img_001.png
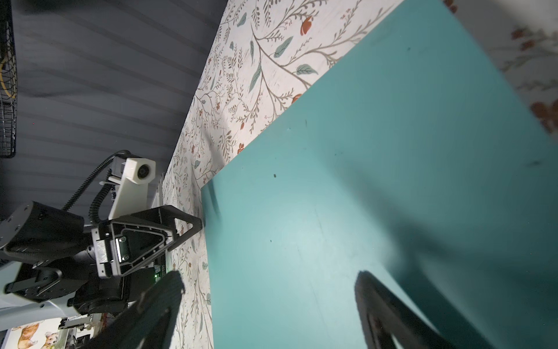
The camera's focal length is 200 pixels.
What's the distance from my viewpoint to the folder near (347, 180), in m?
0.127m
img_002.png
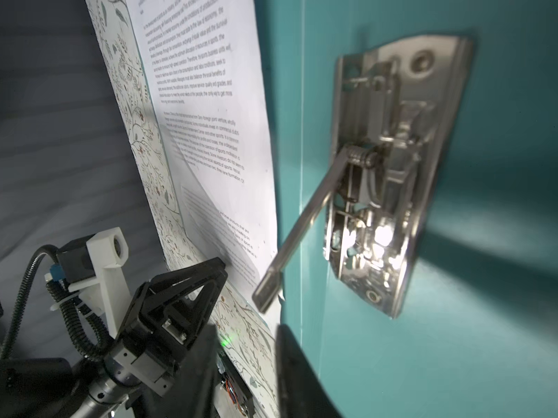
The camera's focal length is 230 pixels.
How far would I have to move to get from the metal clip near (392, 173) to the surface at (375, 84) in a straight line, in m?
0.029m
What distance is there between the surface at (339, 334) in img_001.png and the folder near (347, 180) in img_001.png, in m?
0.088m
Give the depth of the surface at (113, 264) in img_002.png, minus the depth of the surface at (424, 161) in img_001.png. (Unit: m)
0.092m
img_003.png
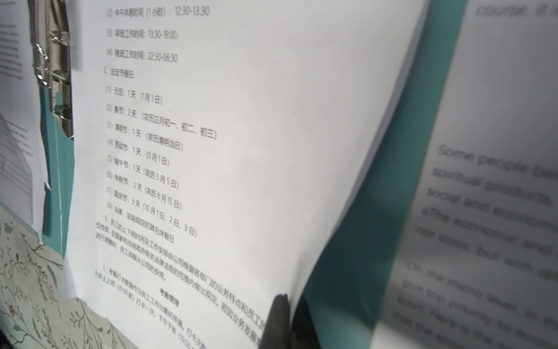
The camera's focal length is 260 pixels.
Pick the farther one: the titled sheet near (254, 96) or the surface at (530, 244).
The titled sheet near (254, 96)
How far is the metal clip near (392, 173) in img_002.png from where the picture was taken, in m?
0.088m
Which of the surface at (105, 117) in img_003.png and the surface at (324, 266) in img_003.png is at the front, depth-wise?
The surface at (324, 266) in img_003.png
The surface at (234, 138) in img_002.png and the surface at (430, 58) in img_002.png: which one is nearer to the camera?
The surface at (430, 58) in img_002.png
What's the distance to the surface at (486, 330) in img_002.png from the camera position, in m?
0.088m
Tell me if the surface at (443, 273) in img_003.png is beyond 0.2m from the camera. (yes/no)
No
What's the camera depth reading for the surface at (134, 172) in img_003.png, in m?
0.150m
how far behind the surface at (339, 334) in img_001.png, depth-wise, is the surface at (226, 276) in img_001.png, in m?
0.109m
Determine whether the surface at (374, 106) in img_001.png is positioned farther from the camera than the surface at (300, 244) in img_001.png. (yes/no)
No
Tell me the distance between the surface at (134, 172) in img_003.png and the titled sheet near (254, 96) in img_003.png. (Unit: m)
0.091m
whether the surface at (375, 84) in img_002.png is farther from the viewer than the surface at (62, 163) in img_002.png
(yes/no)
No
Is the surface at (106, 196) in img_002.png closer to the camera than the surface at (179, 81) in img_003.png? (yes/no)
No
